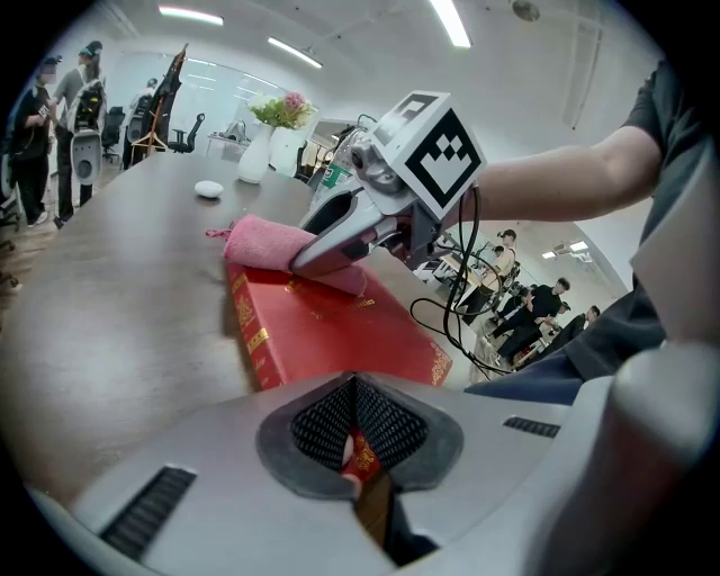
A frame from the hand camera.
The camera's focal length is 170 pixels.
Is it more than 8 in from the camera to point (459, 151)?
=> No.
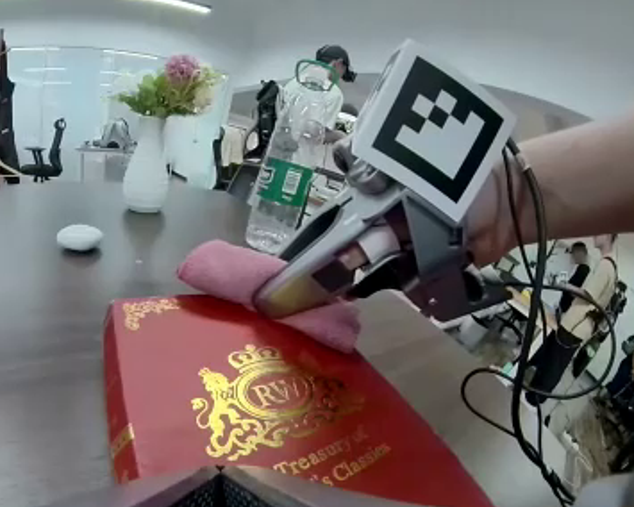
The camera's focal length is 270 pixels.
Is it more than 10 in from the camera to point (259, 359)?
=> No.
